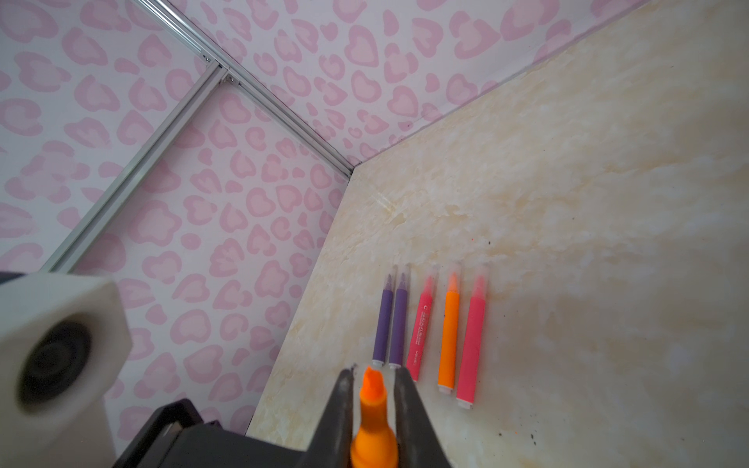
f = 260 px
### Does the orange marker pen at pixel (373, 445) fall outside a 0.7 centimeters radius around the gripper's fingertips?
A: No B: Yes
B: Yes

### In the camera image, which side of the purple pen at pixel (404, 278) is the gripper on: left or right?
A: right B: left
B: left

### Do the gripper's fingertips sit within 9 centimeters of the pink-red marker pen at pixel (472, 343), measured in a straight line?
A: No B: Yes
A: No

